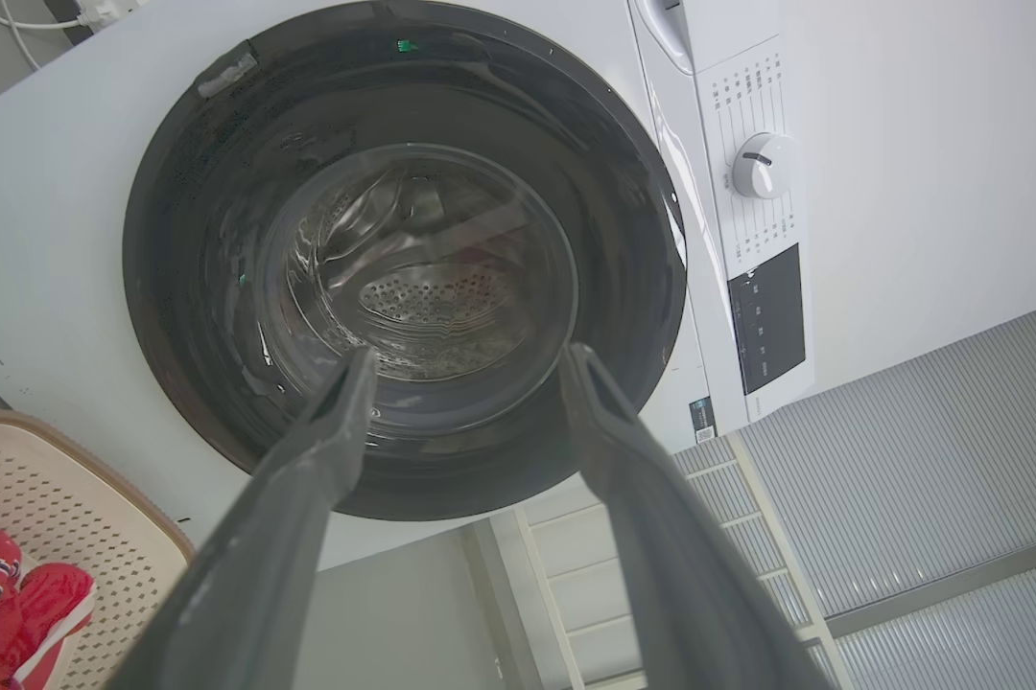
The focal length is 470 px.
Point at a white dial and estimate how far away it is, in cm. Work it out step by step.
Location: (763, 171)
Opposite edges: (759, 197), (769, 133)
Span in pixels = √((769 − 759)² + (197 − 133)²) = 65 px
True span ≈ 5.6 cm
Distance = focal length × true span ÷ span in pixels = 470 × 5.6 ÷ 65 = 40.5 cm
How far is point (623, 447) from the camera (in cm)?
7.4
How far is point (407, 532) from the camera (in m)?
0.606
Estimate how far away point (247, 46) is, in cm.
32.1
